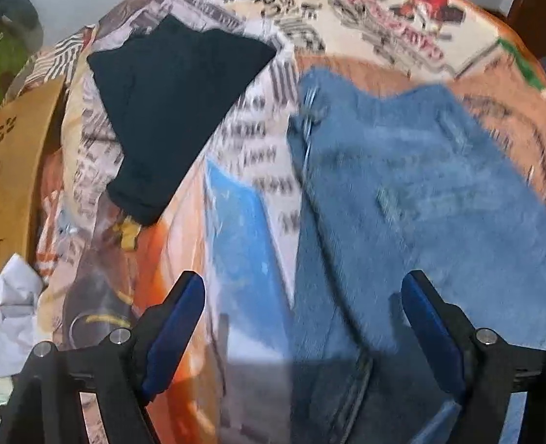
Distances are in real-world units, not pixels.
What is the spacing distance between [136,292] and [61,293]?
10.3 cm

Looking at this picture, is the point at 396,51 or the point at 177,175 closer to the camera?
the point at 177,175

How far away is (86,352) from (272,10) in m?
0.605

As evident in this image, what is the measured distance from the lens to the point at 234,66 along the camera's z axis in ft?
0.984

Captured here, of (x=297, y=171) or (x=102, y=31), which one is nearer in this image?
(x=297, y=171)

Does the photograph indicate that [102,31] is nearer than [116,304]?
No

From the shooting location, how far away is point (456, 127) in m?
0.220

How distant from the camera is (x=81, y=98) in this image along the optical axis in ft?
1.342

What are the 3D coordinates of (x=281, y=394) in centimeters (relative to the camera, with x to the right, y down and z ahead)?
(0.3, 9.2, 14.1)

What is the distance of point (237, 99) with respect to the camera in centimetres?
28.4

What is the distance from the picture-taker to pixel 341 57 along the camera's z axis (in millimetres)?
310

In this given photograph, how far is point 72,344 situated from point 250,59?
0.363 m

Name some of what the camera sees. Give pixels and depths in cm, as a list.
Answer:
- dark garment (174, 101): 36.1 cm

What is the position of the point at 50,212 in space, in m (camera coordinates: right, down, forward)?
(-0.371, -0.007, 0.397)

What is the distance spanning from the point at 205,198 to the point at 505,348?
220mm

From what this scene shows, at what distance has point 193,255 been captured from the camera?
0.694 ft

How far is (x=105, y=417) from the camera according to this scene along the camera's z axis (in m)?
0.047

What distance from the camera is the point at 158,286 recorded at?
22.4 cm
